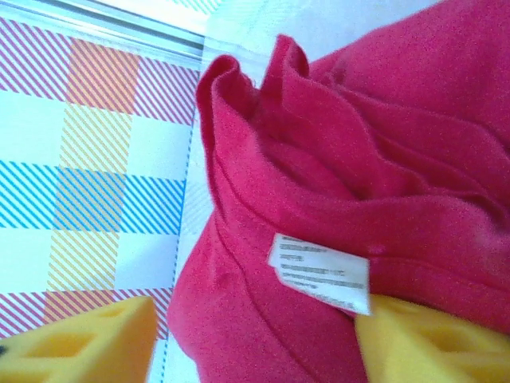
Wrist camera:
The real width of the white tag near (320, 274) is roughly 1.3 cm.
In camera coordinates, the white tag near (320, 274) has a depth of 8.1 cm.
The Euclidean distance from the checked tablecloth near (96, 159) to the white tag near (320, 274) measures 43.7 cm.
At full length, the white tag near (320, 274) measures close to 2.7 cm.
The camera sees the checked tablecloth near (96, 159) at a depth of 44.2 cm.
